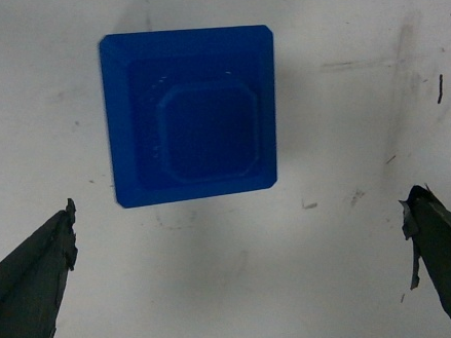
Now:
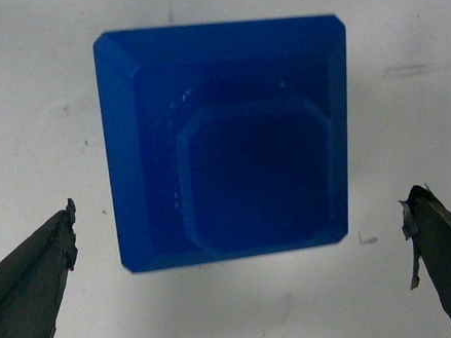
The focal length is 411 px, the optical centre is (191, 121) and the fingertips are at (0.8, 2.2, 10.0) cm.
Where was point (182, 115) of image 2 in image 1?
[160, 92]
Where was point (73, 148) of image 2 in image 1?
[66, 127]
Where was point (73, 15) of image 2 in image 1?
[67, 18]
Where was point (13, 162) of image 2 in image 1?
[16, 139]
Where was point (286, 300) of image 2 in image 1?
[243, 256]
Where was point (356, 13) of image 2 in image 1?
[298, 20]
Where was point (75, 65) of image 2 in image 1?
[68, 58]
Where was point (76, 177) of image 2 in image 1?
[69, 152]
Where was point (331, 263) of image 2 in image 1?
[279, 225]
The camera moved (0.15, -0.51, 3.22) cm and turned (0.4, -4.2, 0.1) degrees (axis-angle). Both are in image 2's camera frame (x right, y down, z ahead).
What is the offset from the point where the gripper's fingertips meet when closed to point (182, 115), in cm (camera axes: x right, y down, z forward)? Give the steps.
In image 1: (160, 92)
Lens distortion: small
Corrected for the turn = (160, 92) rotated by (-0.4, 4.2, -0.1) degrees = (190, 95)
Disparity in y = 95 − 115 = -20 px
Pixels from centre = 95 − 121 = -26 px
Depth = (focal length × move down − pixels from centre × move ahead) / disparity = (411 × (-0.51) − (-26) × 3.22) / (-20) = (-209.61 − (-83.72)) / (-20) = -125.89 / (-20) = 6.3 cm
Right of the camera = (x − centre x) × depth / focal length = (182 − 191) × 6.3 / 411 = -0.1 cm
Down from the camera = (y − centre y) × depth / focal length = (115 − 121) × 6.3 / 411 = -0.1 cm
From the fingertips = (right, down, depth) − fingertips = (-0.1, -0.1, 6.3) − (0.8, 2.2, 10.0) = (-0.9, -2.3, -3.7) cm
Would the fingertips close on that exact spot? no
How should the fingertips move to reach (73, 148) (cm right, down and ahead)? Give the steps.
In image 1: (66, 127)
Lens distortion: small
Corrected for the turn = (66, 127) rotated by (-0.4, 4.2, -0.1) degrees = (98, 130)
Disparity in x = 98 − 73 = 25 px
Pixels from centre = 98 − 191 = -93 px
Depth = (focal length × move right − pixels from centre × move ahead) / disparity = (411 × 0.15 − (-93) × 3.22) / 25 = (61.65 − (-299.46)) / 25 = 361.11 / 25 = 14.4 cm
Right of the camera = (x − centre x) × depth / focal length = (73 − 191) × 14.4 / 411 = -4.1 cm
Down from the camera = (y − centre y) × depth / focal length = (148 − 121) × 14.4 / 411 = 0.9 cm
From the fingertips = (right, down, depth) − fingertips = (-4.1, 0.9, 14.4) − (0.8, 2.2, 10.0) = (-4.9, -1.3, 4.4) cm
Would the fingertips close on that exact spot? no
